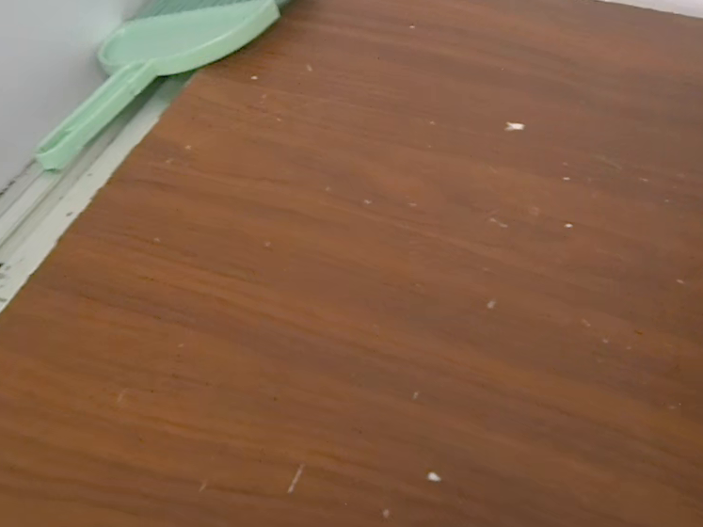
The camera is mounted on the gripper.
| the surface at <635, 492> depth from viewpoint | 19.8 cm. |
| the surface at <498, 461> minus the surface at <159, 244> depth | -5.0 cm. |
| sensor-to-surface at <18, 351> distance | 21.4 cm. |
